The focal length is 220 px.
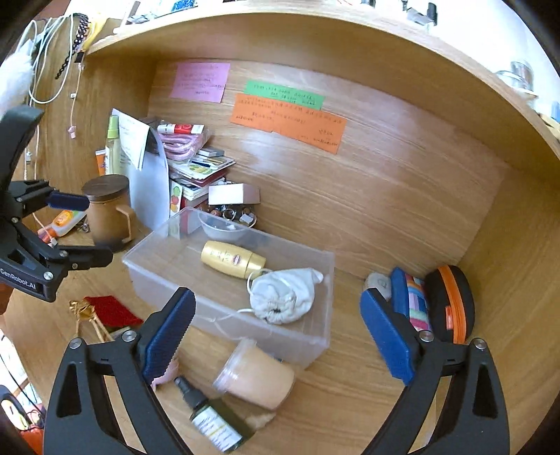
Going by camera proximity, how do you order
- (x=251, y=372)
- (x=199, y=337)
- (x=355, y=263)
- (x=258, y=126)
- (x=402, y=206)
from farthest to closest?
(x=355, y=263)
(x=258, y=126)
(x=402, y=206)
(x=199, y=337)
(x=251, y=372)

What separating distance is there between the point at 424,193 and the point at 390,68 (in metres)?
0.220

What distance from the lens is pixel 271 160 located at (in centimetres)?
38.3

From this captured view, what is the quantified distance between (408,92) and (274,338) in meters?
0.353

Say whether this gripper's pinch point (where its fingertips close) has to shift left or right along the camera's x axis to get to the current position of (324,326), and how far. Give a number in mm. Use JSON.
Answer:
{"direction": "right", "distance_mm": 50}

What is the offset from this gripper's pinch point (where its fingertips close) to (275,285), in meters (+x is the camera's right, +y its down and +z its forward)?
(-0.003, 0.035, 0.161)

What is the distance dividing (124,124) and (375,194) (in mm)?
463

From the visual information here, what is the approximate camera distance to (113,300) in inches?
8.94

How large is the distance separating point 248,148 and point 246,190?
3.58 inches

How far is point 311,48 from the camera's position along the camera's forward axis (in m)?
0.190

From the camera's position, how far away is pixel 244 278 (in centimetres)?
33.2

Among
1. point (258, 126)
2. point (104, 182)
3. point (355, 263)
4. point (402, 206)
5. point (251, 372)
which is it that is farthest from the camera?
point (355, 263)

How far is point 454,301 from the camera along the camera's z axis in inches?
8.90

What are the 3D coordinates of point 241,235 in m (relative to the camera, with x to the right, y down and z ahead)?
(-0.057, 0.004, 0.346)

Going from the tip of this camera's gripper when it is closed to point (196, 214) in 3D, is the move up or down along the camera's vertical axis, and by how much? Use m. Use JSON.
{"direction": "up", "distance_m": 0.068}

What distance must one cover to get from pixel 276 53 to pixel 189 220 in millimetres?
309

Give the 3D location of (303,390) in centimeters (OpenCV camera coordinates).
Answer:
(3.2, 19.1, 21.0)

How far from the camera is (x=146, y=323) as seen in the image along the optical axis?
0.231 ft

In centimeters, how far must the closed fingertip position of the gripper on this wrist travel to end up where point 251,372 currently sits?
10.1

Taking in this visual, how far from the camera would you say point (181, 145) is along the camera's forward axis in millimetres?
329

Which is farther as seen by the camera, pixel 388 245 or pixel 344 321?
pixel 388 245

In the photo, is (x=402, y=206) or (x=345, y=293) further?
(x=345, y=293)

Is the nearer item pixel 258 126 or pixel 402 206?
pixel 402 206

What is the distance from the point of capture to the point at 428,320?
0.256m

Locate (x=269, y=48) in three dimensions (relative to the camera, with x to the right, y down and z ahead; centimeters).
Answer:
(-1.0, -25.3, 21.8)

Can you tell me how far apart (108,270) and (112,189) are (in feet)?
0.426

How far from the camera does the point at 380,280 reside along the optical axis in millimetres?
375
